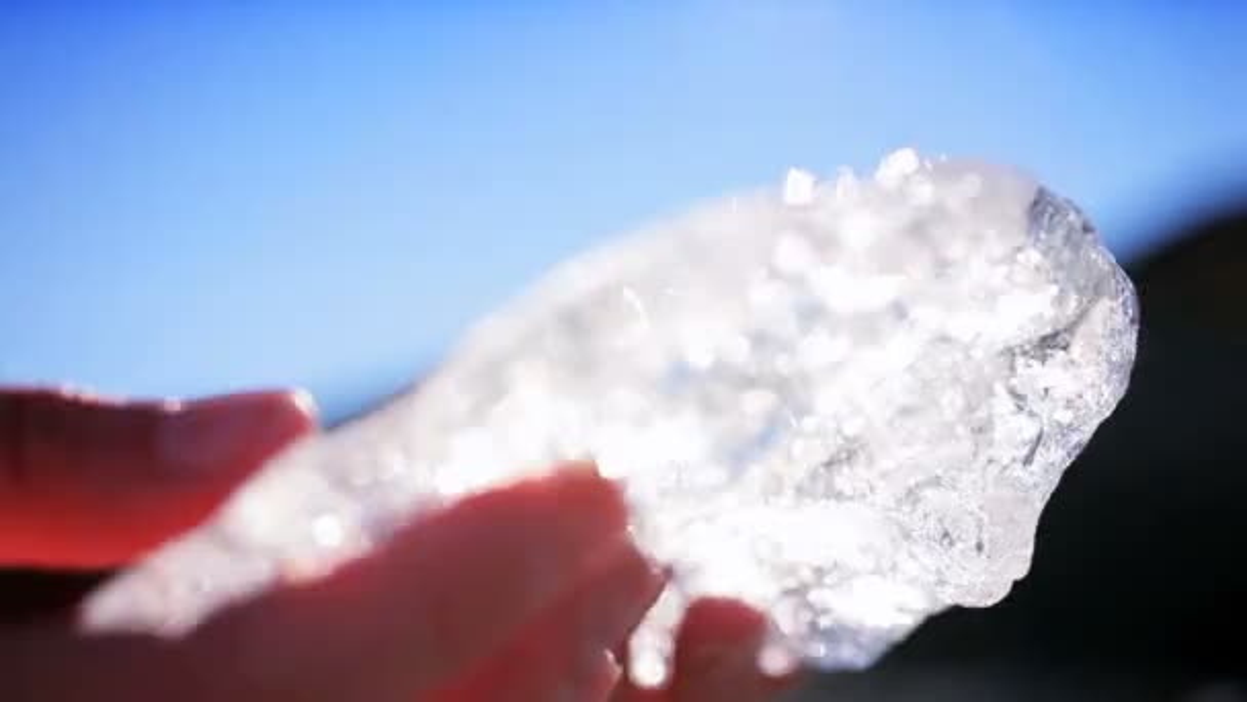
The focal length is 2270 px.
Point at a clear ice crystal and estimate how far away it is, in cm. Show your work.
Position in the image: (741, 413)
Opposite edges: (85, 610), (1135, 323)
Apparent span = √((1135 − 85)² + (610 − 323)²) = 1089 px
Real span ≈ 12.0 cm
Distance from the camera = focal length × real span / apparent span = 2270 × 12.0 / 1089 = 25.0 cm
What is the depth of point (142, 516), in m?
0.230
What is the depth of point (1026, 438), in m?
0.262
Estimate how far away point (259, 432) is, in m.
0.232
